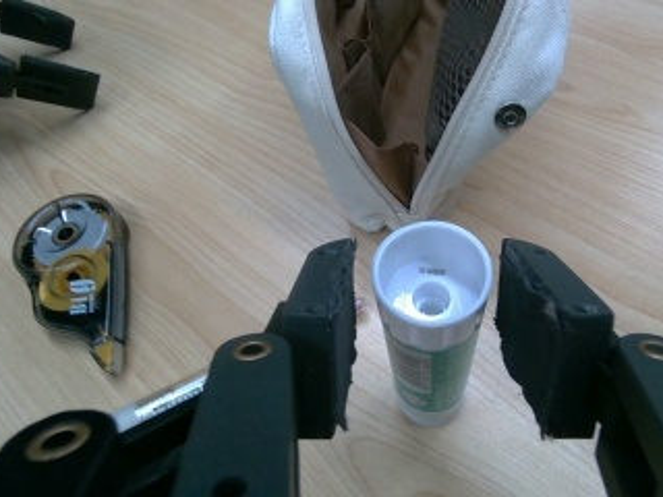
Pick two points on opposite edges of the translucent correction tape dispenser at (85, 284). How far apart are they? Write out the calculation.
Physical size ≈ 4.4 cm
Edge pixels: (30, 284), (125, 284)
Apparent size = 125 - 30 = 95 px
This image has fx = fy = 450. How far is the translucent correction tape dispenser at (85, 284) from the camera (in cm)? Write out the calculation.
Depth = focal length * physical size / apparent size = 450 * 4.4 / 95 = 20.8 cm
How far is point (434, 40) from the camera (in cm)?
28.5
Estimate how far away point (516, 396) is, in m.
0.17
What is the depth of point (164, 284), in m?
0.21
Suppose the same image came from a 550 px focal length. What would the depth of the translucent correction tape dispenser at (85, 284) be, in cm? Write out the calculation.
Depth = focal length * physical size / apparent size = 550 * 4.4 / 95 = 25.5 cm
